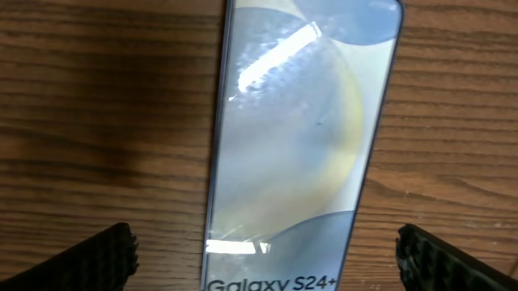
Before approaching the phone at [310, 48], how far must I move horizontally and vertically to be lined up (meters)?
0.022 right / 0.061 up
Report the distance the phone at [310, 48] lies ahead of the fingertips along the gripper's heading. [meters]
0.044
